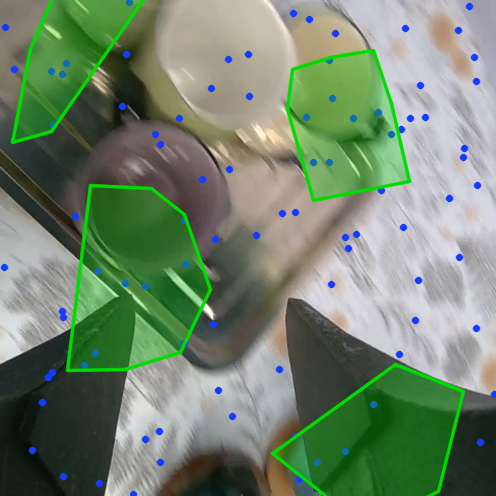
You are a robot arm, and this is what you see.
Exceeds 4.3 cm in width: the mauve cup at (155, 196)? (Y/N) Y
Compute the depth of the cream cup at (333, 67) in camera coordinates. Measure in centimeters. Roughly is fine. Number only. 31
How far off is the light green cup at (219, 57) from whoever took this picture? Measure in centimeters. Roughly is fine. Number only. 25
